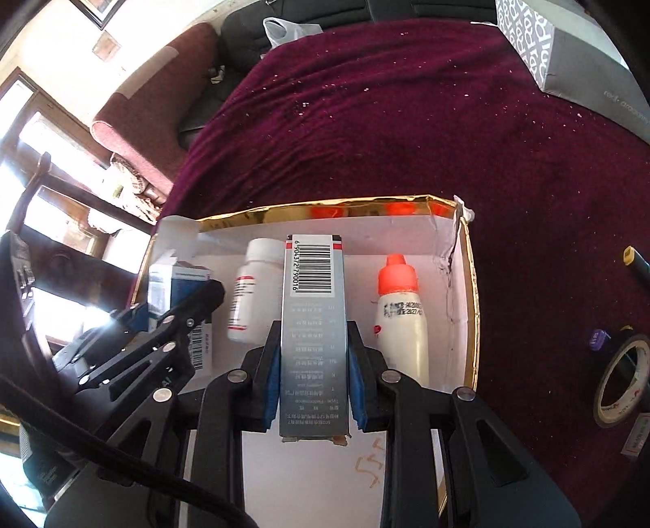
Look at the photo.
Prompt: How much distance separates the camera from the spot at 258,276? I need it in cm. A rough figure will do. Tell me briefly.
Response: Close to 13 centimeters.

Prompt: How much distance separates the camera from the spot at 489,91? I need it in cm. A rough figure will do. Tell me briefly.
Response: It's about 15 centimeters away.

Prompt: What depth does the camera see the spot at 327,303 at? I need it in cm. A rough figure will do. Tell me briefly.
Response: Roughly 11 centimeters from the viewpoint.

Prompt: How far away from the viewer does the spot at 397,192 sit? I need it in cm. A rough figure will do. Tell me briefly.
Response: Looks like 16 centimeters.

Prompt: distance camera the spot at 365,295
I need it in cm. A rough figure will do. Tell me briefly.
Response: The spot at 365,295 sits about 14 centimeters away.

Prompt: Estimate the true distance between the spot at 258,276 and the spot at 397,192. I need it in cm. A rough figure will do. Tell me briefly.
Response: About 11 centimeters, straight-line.

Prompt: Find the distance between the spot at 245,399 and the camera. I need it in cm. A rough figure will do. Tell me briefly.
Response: Roughly 7 centimeters from the viewpoint.

